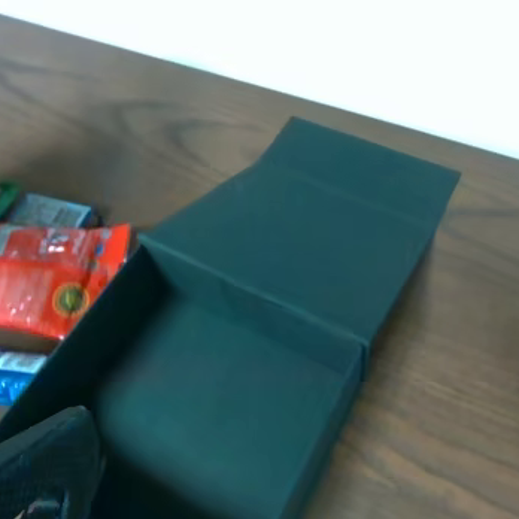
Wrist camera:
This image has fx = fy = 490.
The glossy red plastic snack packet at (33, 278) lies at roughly 413 millimeters from the camera.
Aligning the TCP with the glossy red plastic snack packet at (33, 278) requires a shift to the left.
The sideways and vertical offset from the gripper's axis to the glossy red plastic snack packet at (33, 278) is 252 millimeters left and 110 millimeters down.
